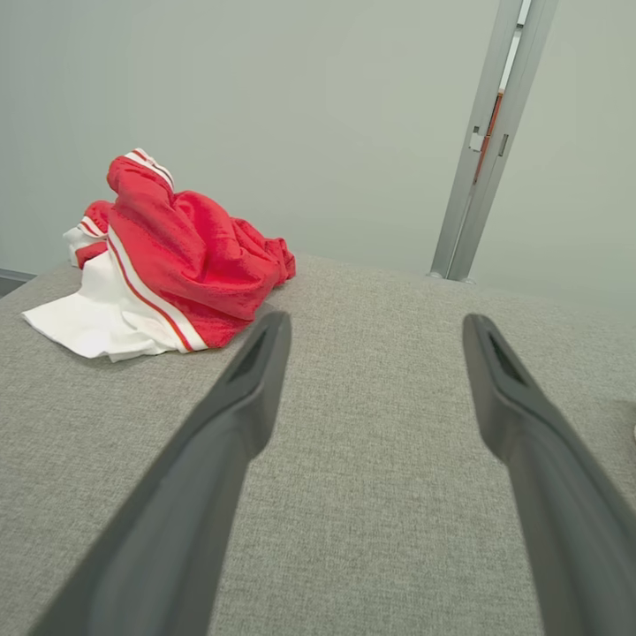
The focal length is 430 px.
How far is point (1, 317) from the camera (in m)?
0.324
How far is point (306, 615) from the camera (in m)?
0.179
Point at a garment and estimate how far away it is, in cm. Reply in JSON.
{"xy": [184, 268], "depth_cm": 30.2}
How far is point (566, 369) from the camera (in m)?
0.353
